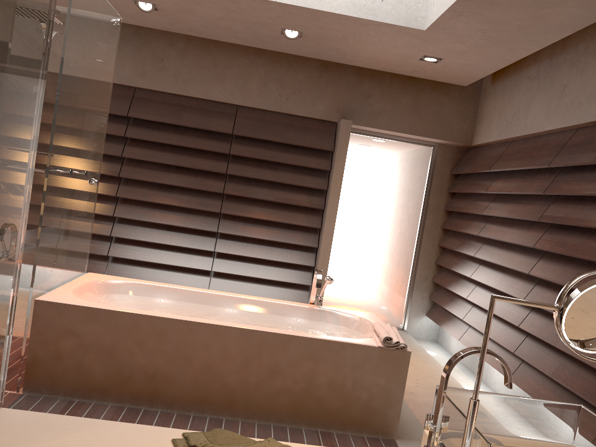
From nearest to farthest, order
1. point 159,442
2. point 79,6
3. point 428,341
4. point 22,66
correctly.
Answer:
point 22,66 < point 159,442 < point 79,6 < point 428,341

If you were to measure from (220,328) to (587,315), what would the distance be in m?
2.11

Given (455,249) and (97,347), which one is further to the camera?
(455,249)

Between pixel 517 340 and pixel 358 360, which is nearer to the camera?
pixel 358 360

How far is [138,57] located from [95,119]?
2.01 metres

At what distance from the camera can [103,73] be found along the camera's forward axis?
3440mm

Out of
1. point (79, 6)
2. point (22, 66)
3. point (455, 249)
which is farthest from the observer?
point (455, 249)

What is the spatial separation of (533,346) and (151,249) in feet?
11.3

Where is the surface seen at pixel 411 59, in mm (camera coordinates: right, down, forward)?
(944, -1363, 4584)

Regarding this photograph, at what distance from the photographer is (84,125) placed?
10.6 feet

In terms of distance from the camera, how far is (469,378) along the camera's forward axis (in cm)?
468

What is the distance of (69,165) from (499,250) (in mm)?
3252

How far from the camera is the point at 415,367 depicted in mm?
4484

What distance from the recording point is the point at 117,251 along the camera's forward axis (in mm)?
5243

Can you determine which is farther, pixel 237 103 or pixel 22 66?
pixel 237 103

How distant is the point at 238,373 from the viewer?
2.94 meters

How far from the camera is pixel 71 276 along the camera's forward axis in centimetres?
341

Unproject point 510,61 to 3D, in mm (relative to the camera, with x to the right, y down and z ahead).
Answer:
(1622, -1233, 4187)

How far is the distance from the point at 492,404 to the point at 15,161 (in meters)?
1.31

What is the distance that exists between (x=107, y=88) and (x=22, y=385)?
1.86 m

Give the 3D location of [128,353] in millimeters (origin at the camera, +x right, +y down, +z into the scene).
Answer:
(-888, 681, 2887)

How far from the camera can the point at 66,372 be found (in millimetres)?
2871

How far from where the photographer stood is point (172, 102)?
17.3ft
